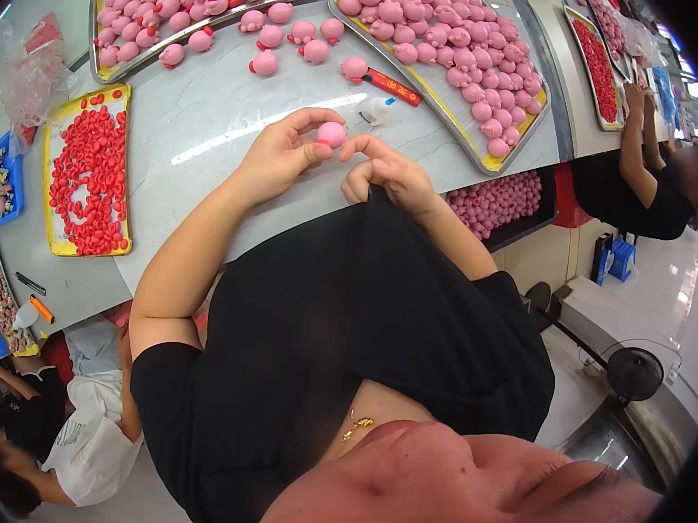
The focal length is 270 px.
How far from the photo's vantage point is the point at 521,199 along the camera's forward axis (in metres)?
0.896

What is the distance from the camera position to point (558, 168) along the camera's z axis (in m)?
0.800

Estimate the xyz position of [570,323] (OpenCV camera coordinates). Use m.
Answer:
(1.777, 0.485, 1.534)

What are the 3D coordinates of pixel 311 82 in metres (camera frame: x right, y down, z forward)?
(-0.041, -0.220, 0.272)

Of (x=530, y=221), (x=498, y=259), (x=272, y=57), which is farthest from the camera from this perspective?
(x=498, y=259)

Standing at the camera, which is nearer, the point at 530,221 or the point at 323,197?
the point at 323,197

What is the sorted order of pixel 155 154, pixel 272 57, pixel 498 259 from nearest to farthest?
pixel 272 57 < pixel 155 154 < pixel 498 259

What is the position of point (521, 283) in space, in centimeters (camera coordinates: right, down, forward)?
(143.6, 18.2, 188.6)

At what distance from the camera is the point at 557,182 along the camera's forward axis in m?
0.865

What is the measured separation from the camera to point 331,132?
246 mm

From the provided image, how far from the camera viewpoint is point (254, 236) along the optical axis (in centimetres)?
30.6

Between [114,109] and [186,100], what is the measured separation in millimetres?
119

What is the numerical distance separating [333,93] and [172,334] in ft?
1.128

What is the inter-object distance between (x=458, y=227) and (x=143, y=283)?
0.391 metres

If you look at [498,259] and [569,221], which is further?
[498,259]

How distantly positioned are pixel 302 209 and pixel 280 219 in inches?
1.16

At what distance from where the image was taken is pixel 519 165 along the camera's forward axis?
0.378 meters

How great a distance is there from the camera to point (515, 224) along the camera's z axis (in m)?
0.919

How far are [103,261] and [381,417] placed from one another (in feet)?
1.387

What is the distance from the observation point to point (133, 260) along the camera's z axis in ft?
0.976

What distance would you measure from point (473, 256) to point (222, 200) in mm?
312

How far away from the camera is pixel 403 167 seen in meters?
0.237
